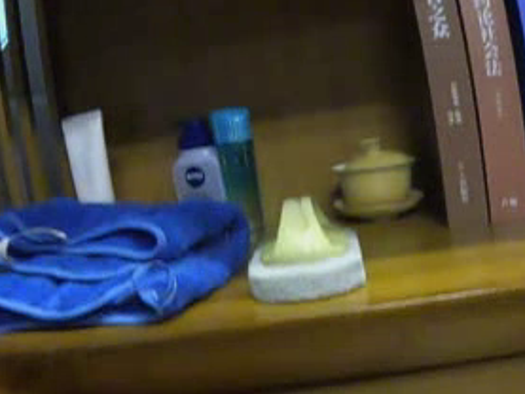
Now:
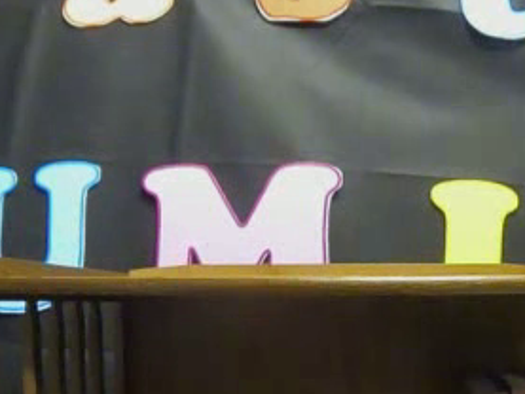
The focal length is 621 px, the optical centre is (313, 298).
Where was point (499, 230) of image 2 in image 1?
out of view
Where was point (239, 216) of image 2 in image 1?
out of view
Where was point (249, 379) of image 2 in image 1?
[180, 38]
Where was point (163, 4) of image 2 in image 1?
out of view
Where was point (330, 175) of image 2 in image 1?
out of view
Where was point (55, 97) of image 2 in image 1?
out of view
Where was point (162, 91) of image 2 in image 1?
out of view
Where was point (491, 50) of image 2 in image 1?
out of view
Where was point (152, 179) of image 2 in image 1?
out of view
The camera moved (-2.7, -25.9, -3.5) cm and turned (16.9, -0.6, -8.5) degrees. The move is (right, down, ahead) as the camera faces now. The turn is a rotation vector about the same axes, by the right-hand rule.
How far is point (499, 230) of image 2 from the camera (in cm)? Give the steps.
Same point in image 1: out of view, so can't triangulate
Estimated depth ≈ 108.3 cm
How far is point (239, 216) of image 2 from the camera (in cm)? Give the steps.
Same point in image 1: out of view, so can't triangulate
Estimated depth ≈ 106.6 cm
